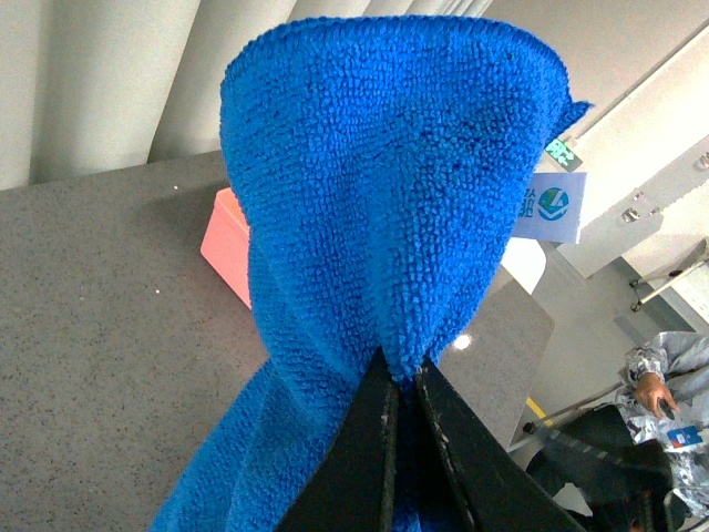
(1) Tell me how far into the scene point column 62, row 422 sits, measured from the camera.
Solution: roughly 0.376m
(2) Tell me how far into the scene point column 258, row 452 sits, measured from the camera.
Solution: roughly 0.116m
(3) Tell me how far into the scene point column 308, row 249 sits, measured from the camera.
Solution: roughly 0.104m
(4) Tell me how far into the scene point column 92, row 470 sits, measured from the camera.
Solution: roughly 0.367m
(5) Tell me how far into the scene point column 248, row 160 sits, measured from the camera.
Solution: roughly 0.111m
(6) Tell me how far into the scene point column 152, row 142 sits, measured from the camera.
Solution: roughly 0.633m
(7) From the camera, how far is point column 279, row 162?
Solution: roughly 0.106m
